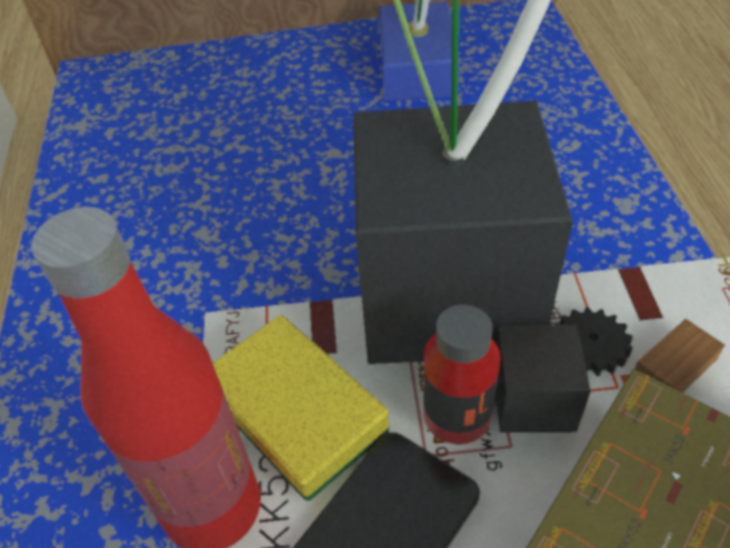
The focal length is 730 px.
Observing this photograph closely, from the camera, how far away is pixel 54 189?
2.075 feet

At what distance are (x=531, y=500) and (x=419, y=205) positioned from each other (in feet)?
0.60

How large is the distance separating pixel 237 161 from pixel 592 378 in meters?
0.35

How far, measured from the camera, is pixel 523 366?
1.413 feet

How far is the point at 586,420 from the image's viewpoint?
45.8 cm

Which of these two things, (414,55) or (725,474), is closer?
(725,474)

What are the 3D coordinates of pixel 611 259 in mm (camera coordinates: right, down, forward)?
(183, -11, 545)

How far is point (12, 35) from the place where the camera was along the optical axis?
89.52 inches

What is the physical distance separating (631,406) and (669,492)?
5.0 cm

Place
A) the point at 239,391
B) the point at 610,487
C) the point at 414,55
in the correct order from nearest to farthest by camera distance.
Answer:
the point at 610,487 < the point at 414,55 < the point at 239,391

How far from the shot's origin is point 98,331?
0.28m

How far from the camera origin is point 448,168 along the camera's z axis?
42.5cm

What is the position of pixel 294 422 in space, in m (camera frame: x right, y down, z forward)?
(-0.043, 0.090, 0.439)

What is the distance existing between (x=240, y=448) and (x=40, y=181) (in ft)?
1.25

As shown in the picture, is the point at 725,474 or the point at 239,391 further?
the point at 239,391

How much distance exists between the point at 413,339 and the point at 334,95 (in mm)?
318

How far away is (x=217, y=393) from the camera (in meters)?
0.34

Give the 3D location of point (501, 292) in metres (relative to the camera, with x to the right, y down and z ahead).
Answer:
(0.082, 0.011, 0.438)

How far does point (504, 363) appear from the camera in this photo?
433mm

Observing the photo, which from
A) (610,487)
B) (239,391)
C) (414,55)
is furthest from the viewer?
(239,391)

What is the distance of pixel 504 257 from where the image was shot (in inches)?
16.33

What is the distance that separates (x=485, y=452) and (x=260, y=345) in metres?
0.16
